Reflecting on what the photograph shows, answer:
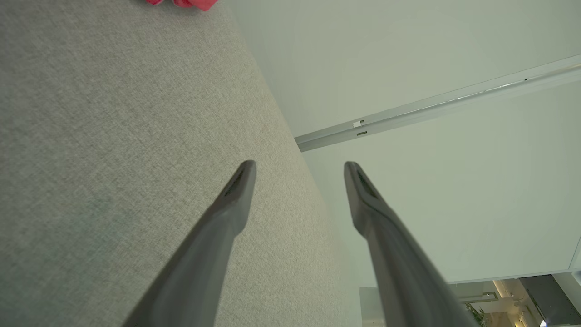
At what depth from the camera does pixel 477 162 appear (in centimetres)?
73.7

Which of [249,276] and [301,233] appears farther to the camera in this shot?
[301,233]

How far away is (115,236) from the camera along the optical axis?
12.5cm

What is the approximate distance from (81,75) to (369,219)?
17.2 cm

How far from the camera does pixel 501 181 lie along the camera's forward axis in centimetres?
75.6

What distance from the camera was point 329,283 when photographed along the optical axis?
444 mm

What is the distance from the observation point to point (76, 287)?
106mm

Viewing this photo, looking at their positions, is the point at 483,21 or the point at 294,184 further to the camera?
the point at 483,21

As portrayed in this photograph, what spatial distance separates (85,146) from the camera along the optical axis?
12.0 cm

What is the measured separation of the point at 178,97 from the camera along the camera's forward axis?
7.32 inches

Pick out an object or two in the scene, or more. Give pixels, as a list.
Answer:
- garment [181,4]

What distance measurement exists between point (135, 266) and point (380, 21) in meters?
0.685

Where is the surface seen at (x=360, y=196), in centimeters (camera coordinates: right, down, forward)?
(2.7, 1.6, 8.6)

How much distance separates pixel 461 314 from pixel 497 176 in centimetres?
98.1

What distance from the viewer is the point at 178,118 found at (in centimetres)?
18.2

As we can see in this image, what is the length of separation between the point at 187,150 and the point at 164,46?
91 millimetres

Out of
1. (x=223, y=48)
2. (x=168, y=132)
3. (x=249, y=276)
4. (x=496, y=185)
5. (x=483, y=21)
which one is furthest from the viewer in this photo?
(x=496, y=185)

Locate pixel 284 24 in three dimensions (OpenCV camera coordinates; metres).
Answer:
(-0.013, -0.362, 0.601)
